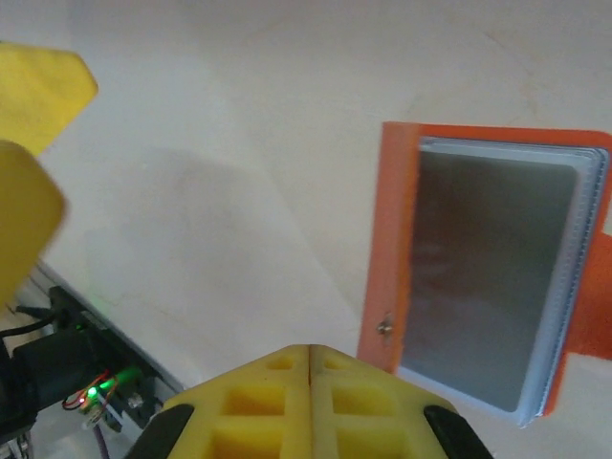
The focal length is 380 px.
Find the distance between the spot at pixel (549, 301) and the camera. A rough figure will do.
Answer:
13 centimetres.
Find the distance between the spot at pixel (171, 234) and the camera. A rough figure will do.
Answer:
26 centimetres.
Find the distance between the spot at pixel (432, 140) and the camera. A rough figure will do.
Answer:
14 centimetres.
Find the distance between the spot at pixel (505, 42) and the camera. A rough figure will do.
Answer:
12 centimetres.
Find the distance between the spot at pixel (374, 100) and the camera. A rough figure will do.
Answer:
15 centimetres.
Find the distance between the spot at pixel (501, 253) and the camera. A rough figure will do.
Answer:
13 centimetres.
